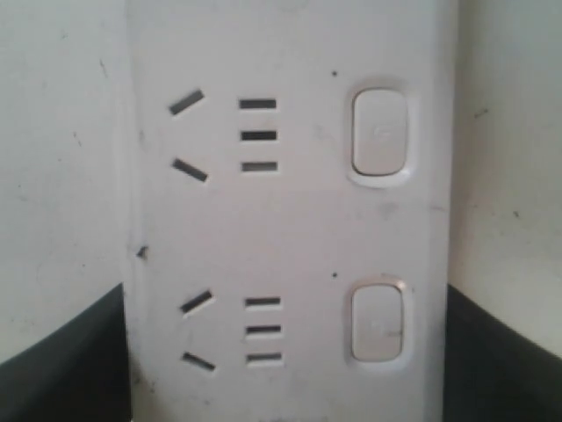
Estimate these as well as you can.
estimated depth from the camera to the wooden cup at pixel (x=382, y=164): Not in the image
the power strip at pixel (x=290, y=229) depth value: 3 inches
